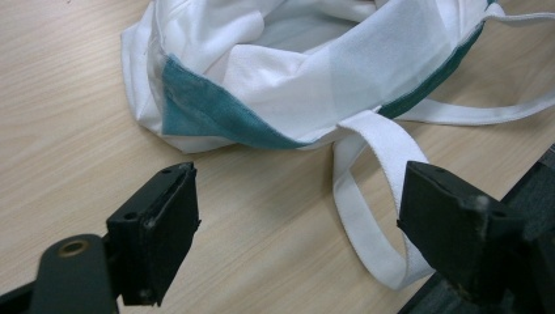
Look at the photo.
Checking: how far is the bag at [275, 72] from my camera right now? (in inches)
7.2 inches.
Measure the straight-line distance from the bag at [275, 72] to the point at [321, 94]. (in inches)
1.3 inches.
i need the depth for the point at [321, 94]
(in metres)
0.187 metres.
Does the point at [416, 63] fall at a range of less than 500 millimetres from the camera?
Yep.
